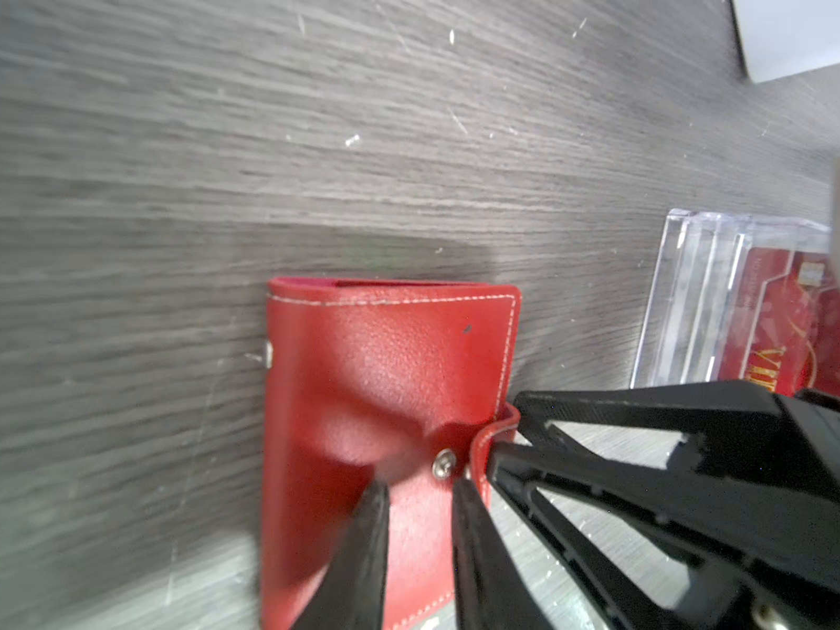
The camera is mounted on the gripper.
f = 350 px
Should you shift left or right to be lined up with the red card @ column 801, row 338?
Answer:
right
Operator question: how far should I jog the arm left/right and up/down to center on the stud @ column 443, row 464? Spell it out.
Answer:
one centimetre to the right and zero centimetres up
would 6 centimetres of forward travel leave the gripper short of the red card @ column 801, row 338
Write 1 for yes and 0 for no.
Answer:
1
